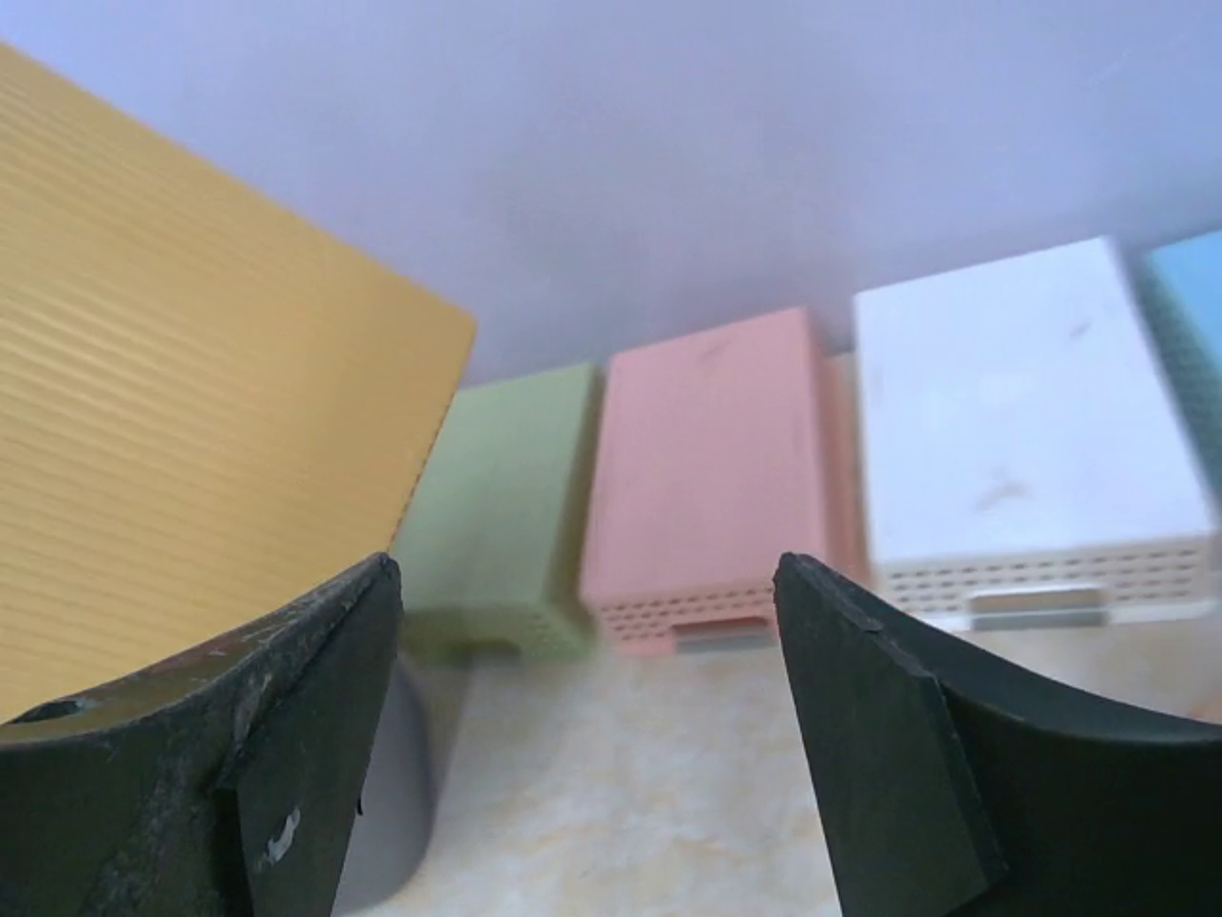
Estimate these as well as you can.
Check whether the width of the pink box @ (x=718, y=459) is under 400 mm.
Yes
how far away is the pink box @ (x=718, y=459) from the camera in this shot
599 mm
